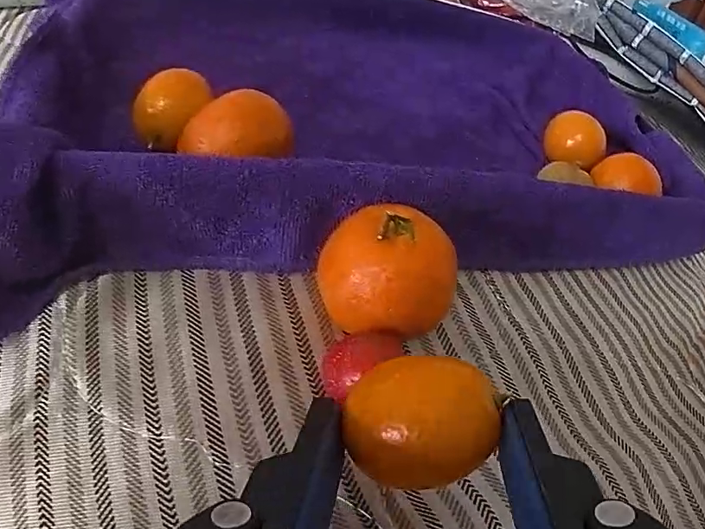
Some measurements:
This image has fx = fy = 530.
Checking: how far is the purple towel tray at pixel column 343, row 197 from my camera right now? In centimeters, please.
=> Estimated at 15.9 centimeters.
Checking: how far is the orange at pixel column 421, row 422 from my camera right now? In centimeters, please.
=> Estimated at 10.6 centimeters.
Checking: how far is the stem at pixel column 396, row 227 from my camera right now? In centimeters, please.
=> Estimated at 15.0 centimeters.
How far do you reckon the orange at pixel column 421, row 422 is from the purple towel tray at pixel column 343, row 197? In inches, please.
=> The distance is about 3.1 inches.
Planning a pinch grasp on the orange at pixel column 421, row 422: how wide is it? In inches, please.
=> roughly 1.4 inches
